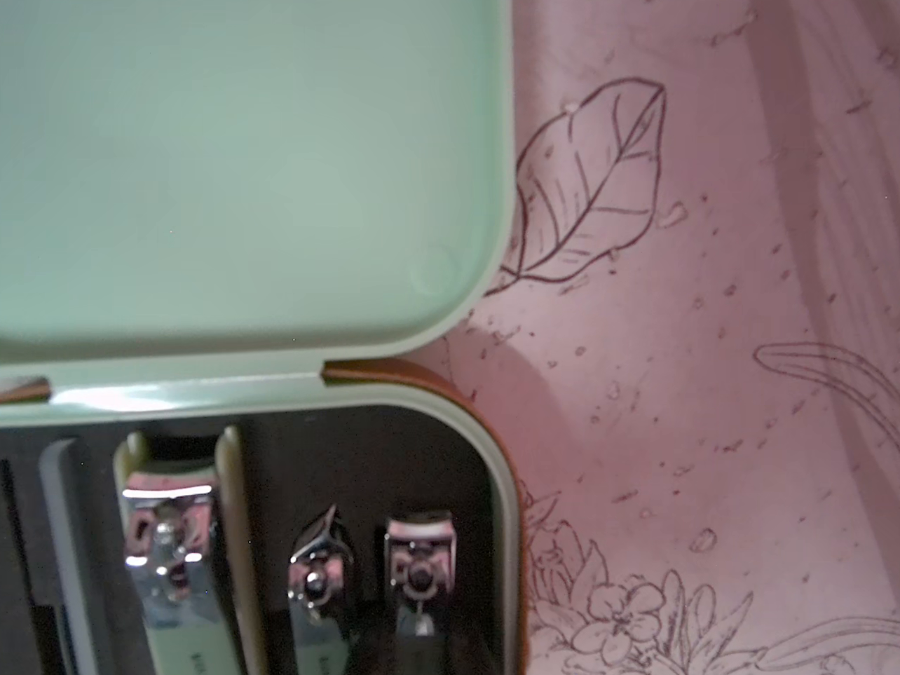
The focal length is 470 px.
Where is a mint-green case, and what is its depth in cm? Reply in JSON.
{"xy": [154, 182], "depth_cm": 8.0}
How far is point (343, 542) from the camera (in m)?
0.09
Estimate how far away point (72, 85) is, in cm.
7.8
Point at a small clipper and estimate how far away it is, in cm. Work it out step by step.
Location: (322, 577)
Endpoints: (291, 626), (349, 626)
Size in pixels = 349 - 291 = 58 px
Physical size ~ 1.0 cm
Distance = focal length * physical size / size in pixels = 470 * 1.0 / 58 = 8.1 cm
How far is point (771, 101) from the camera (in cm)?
9.4
